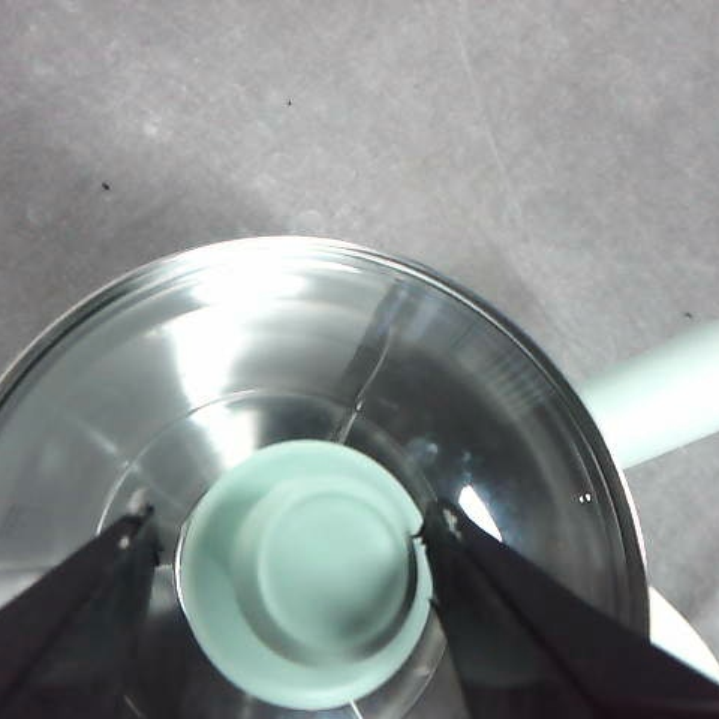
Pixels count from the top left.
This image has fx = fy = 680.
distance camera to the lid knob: 0.110m
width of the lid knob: 0.048m
